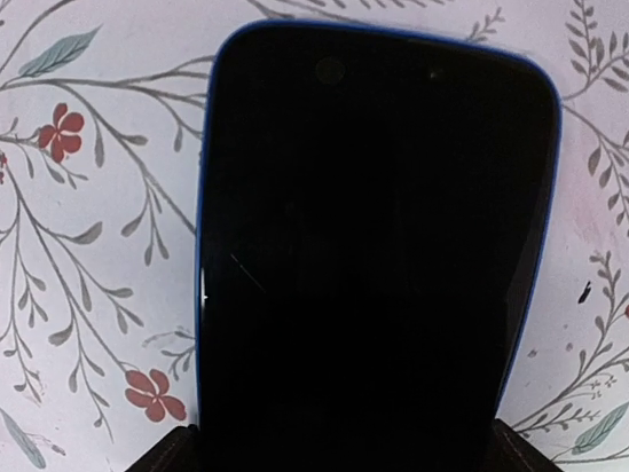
what's the real distance the spot at (616, 406) to the spot at (50, 221)
Answer:
Estimated: 0.172 meters.
what's the real distance the blue-edged black phone at (376, 273) to the spot at (139, 57)
Answer:
Estimated: 0.074 meters.
what's the real distance the spot at (136, 430) to the spot at (128, 366)
Answer:
Estimated: 0.022 meters.
what's the real distance the spot at (598, 104) to the spot at (567, 360)
Answer:
Estimated: 0.066 meters.
How far off is the blue-edged black phone at (376, 273) from whoever took this picture?
Answer:
I'd estimate 0.082 meters.
